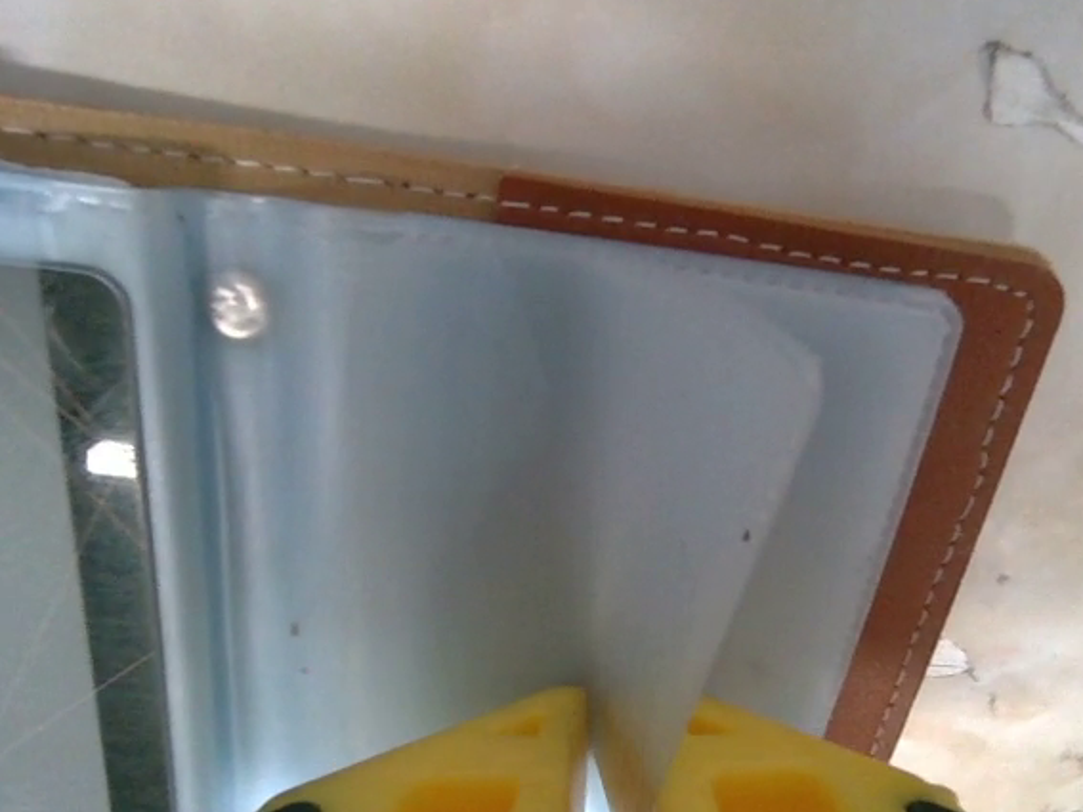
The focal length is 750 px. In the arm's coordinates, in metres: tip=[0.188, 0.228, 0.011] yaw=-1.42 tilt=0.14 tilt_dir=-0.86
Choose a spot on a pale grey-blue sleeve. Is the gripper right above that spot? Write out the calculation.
Pale grey-blue sleeve: pixel (671, 526)
Spot straight below the gripper: (616, 722)
Gap right in the image: about 0.005 m
Gap up in the image: about 0.028 m
Image right, in the arm's axes = (cos(yaw), sin(yaw)) = (cos(-1.42), sin(-1.42)) = (0.150, -0.989)
Image up, in the arm's axes = (-sin(yaw), cos(yaw)) = (0.989, 0.150)
Move = gap right * image right + gap up * image up = 0.005 * (0.150, -0.989) + 0.028 * (0.989, 0.150) = (0.028, -0.001) m
Goal = tip + move = (0.188, 0.228) + (0.028, -0.001) = (0.216, 0.227) m
Length of the move = sqrt(0.028^2 + (-0.001)^2) = 0.028 m
Lined up (within 0.02 m)? 0.028 >= 0.02, so no
